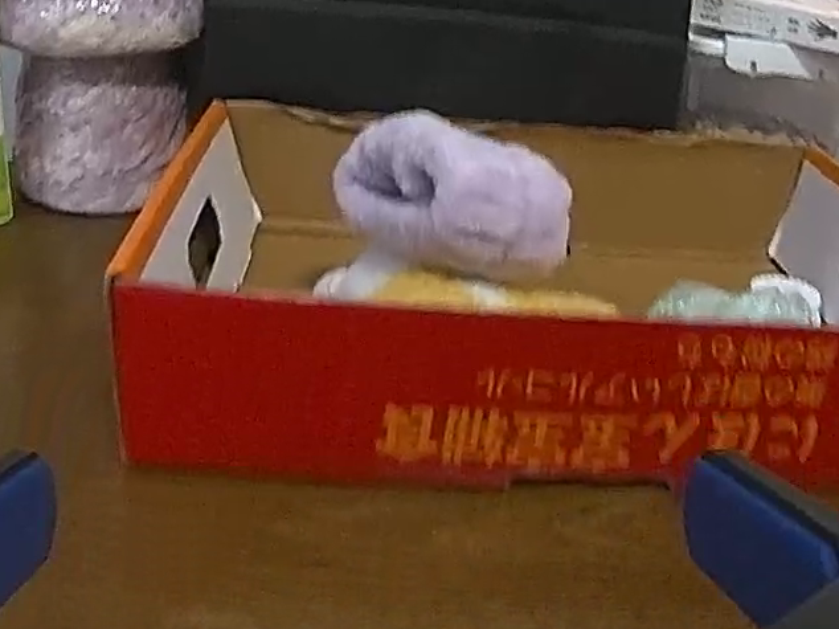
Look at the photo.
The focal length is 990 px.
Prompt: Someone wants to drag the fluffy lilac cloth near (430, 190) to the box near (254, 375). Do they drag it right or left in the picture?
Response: left

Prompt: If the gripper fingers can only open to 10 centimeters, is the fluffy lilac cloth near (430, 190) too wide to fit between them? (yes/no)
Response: no

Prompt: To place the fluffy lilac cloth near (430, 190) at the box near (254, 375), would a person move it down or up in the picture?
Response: down

